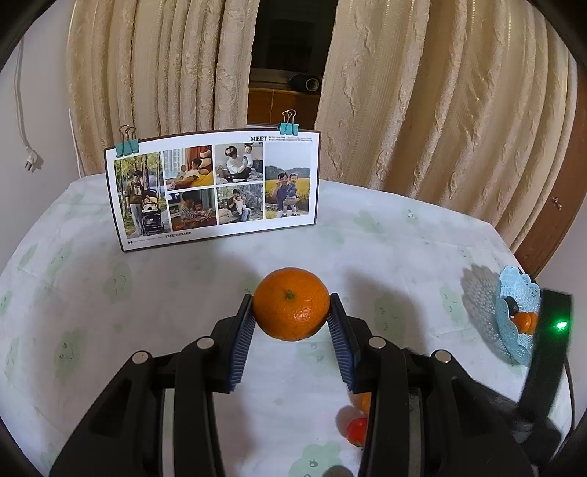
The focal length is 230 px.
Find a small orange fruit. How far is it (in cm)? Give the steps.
Position in the image: (290, 300)
Edge pixels: (253, 295), (327, 313)
Size in pixels = sqrt((327 - 253)**2 + (313 - 295)**2) = 76 px
Actual size ~ 3.8 cm
Depth = focal length * actual size / size in pixels = 230 * 3.8 / 76 = 11.5 cm
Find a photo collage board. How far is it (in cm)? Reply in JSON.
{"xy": [194, 186], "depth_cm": 26.2}
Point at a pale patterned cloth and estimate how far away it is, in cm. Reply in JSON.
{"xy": [416, 269], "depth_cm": 31.2}
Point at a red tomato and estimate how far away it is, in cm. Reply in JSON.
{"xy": [357, 428], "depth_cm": 13.3}
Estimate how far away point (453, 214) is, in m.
0.452
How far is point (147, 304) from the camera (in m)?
0.209
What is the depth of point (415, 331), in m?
0.231
